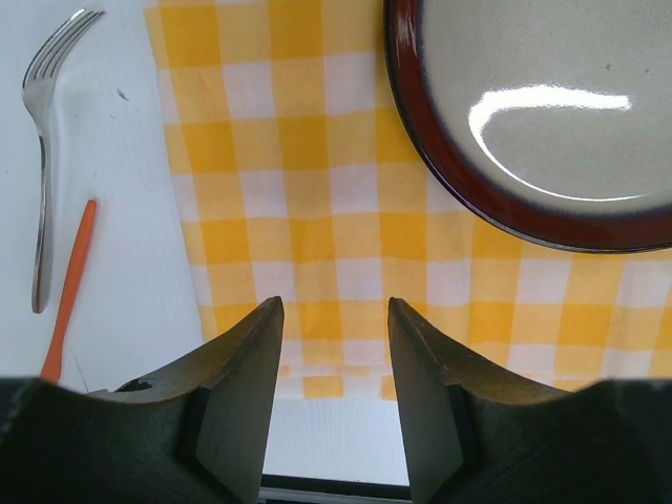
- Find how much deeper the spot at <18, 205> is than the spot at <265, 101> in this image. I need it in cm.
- 5.6 cm
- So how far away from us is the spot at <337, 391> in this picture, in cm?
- 26.1 cm
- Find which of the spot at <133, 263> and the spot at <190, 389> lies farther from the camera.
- the spot at <133, 263>
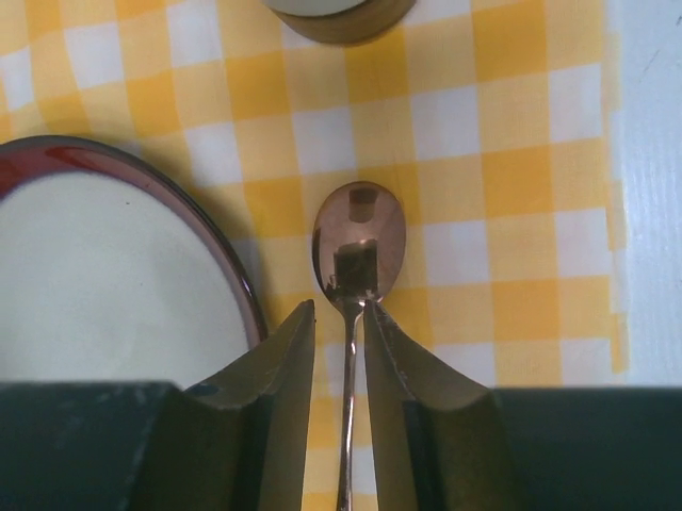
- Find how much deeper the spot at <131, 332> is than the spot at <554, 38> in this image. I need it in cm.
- 5.8 cm
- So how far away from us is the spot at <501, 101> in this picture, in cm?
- 15.6 cm
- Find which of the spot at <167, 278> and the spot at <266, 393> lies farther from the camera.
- the spot at <167, 278>
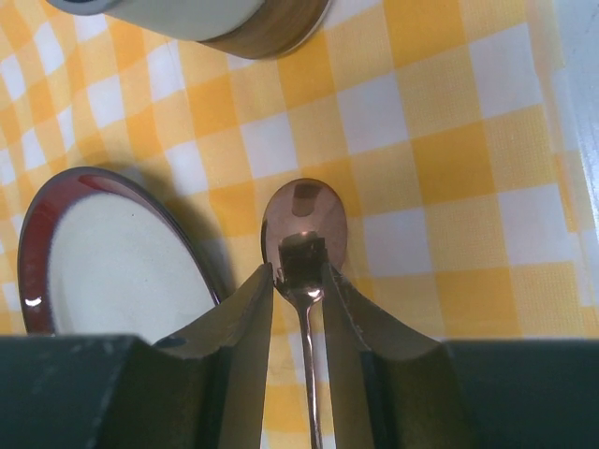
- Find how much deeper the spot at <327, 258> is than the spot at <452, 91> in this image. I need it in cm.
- 2.0 cm
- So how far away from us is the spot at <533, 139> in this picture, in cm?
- 11.8 cm
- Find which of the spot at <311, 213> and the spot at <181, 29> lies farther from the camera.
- the spot at <311, 213>
